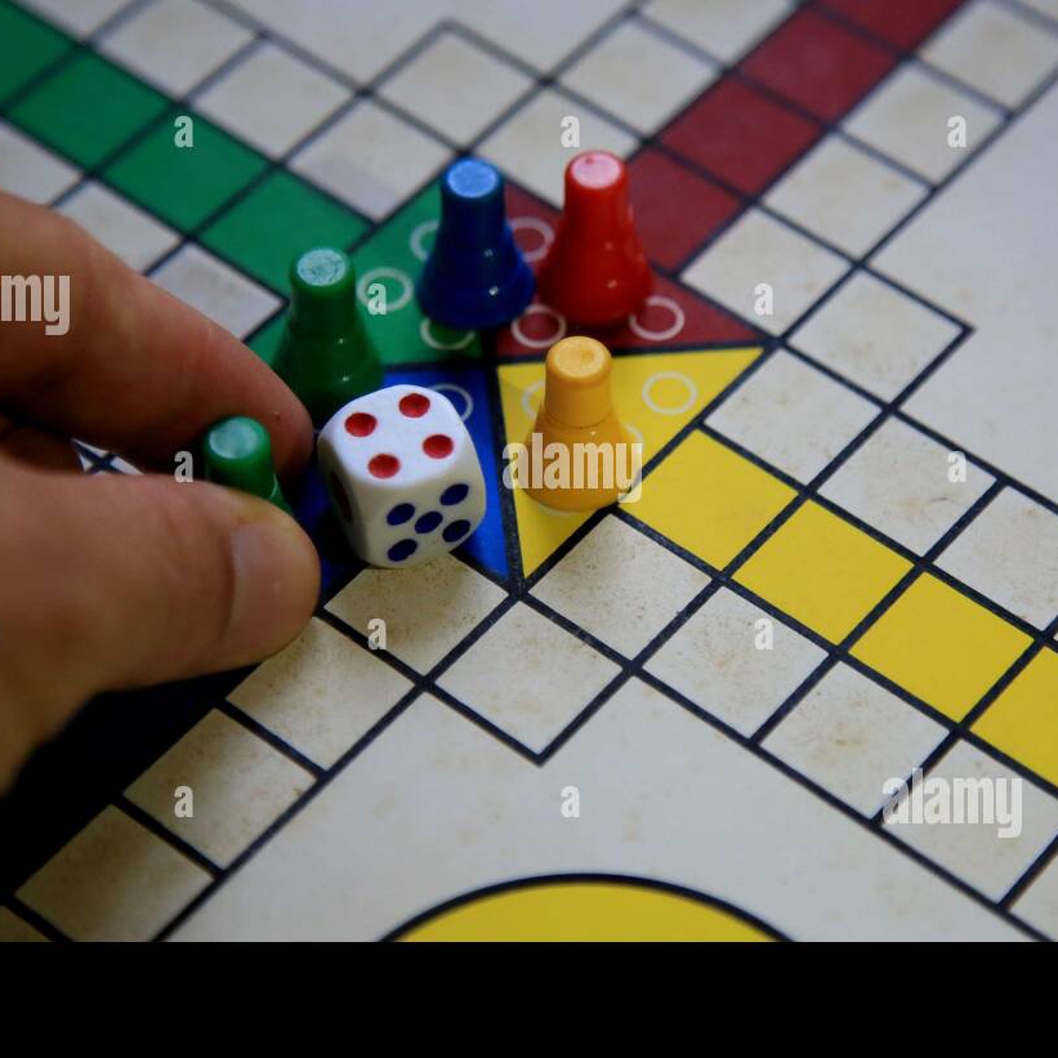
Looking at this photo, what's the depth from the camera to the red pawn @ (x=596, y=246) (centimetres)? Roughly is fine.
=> 36
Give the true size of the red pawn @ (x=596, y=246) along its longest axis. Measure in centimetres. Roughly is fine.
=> 2
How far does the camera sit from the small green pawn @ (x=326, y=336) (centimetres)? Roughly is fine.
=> 35
